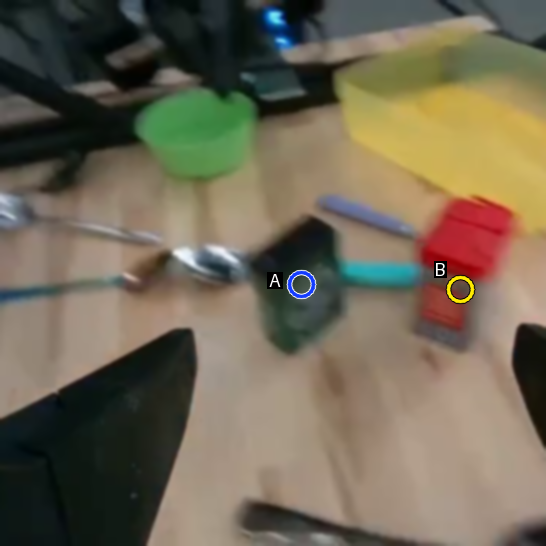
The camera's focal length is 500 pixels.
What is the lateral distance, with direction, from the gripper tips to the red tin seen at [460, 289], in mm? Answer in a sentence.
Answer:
My estimate is 74 millimeters right.
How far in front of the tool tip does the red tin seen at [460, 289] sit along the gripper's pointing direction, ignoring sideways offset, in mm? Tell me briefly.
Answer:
182 millimeters.
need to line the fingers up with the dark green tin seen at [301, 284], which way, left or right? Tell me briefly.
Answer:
Easy: left.
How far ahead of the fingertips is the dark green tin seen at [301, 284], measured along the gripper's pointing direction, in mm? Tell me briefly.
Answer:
Approximately 195 millimeters.
